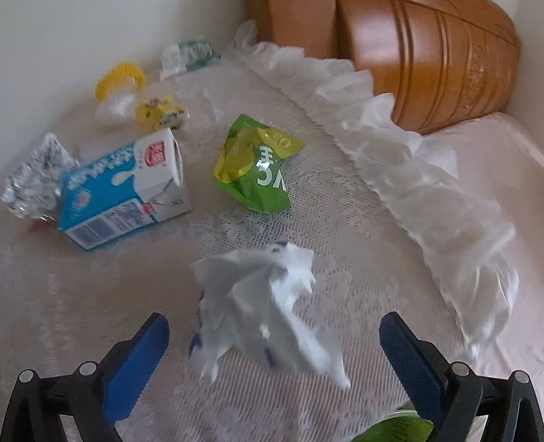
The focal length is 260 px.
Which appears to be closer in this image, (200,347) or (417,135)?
(200,347)

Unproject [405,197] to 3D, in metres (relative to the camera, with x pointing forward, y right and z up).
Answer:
(0.180, 0.104, 0.020)

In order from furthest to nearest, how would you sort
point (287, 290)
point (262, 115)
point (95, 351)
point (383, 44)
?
point (383, 44), point (262, 115), point (95, 351), point (287, 290)

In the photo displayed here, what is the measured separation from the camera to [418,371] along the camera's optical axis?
0.215 feet

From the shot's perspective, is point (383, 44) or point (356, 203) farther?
point (383, 44)

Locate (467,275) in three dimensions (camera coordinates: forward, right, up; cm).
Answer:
(14.1, 14.1, -3.5)

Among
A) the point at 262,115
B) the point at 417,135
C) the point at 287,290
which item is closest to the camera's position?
the point at 287,290

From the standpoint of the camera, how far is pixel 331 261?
0.542ft

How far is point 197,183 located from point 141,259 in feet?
0.254

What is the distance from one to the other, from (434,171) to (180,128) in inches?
9.93

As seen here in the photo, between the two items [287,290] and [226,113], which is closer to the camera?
[287,290]

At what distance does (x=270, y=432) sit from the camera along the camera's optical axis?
111 millimetres

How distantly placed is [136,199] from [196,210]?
0.050 metres

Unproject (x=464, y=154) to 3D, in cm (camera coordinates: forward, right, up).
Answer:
(66.7, 64.9, 24.2)

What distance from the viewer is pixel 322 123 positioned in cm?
23.3

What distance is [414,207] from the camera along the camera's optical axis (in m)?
0.175

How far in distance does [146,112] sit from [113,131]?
9.1 centimetres

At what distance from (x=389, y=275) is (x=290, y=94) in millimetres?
221

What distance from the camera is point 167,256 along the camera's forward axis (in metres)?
0.174

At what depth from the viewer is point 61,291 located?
162 millimetres

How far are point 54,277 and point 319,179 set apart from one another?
25.5cm

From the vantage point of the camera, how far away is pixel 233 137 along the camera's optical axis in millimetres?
204

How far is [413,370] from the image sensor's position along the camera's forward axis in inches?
2.75
